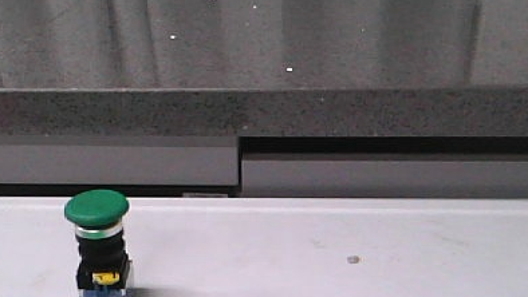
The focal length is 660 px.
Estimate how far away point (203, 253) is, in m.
0.48
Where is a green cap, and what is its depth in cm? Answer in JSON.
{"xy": [94, 209], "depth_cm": 39.0}
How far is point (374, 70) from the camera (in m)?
0.53
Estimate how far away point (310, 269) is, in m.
0.46
